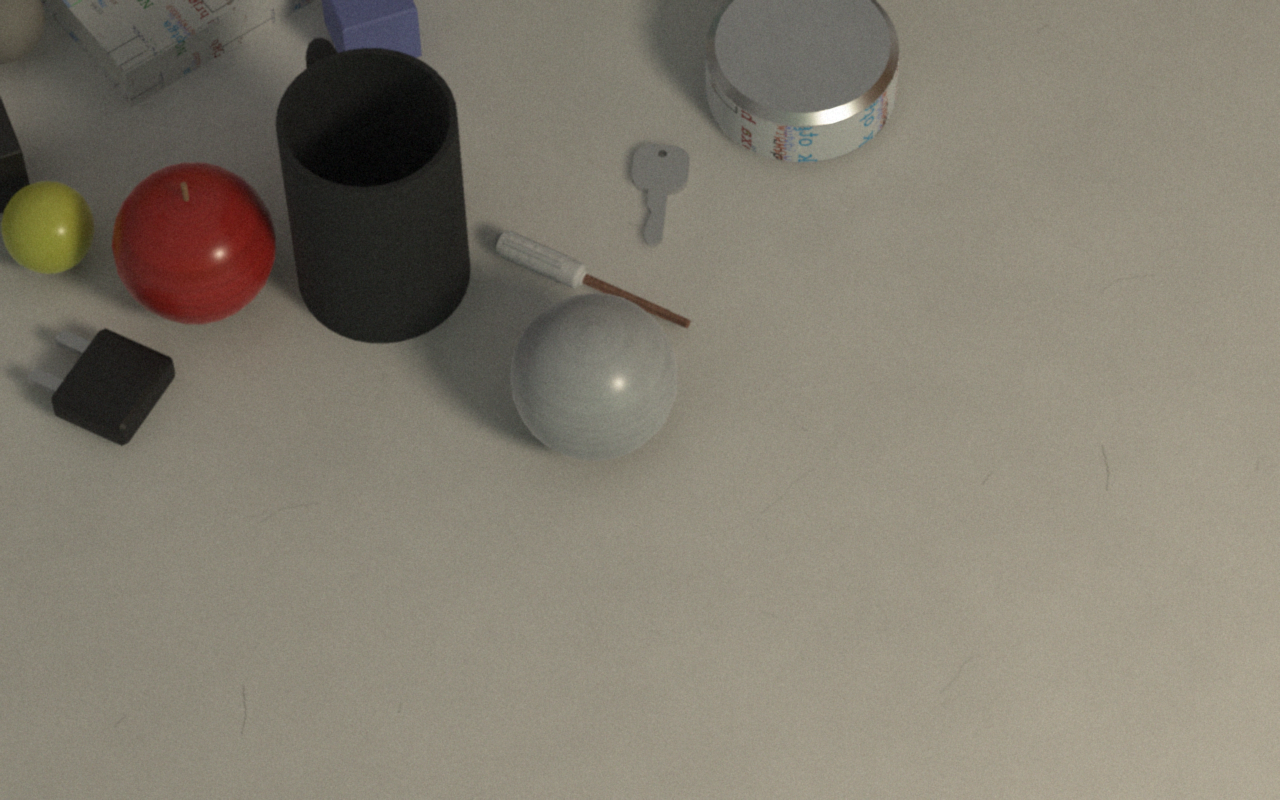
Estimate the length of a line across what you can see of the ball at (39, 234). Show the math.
Actual size ~ 3.9 cm
Opposite edges: (15, 259), (80, 194)
Size in the image = sqrt((80 - 15)**2 + (259 - 194)**2) = 92 px
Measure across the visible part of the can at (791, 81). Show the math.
Actual size ~ 8.3 cm
Opposite edges: (706, 81), (897, 81)
Size in the image = 897 - 706 = 191 px
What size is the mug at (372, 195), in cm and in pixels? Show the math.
Actual size ~ 13.0 cm
Opposite edges: (360, 48), (386, 343)
Size in the image = sqrt((386 - 360)**2 + (343 - 48)**2) = 296 px
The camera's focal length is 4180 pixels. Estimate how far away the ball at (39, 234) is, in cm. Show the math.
Distance = focal length * actual size / size in the image = 4180 * 3.9 / 92 = 177.2 cm
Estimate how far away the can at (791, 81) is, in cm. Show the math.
Distance = focal length * actual size / size in the image = 4180 * 8.3 / 191 = 181.6 cm
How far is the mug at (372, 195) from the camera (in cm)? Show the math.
Distance = focal length * actual size / size in the image = 4180 * 13.0 / 296 = 183.6 cm
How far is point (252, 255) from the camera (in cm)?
176.0
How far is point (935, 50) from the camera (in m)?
1.873
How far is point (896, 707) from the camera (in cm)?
168.8
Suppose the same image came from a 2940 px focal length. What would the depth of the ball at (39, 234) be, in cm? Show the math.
Distance = focal length * actual size / size in the image = 2940 * 3.9 / 92 = 124.6 cm
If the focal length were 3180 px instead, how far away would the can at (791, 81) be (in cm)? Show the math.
Distance = focal length * actual size / size in the image = 3180 * 8.3 / 191 = 138.2 cm
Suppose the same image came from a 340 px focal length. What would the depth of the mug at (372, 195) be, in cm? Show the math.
Distance = focal length * actual size / size in the image = 340 * 13.0 / 296 = 14.9 cm
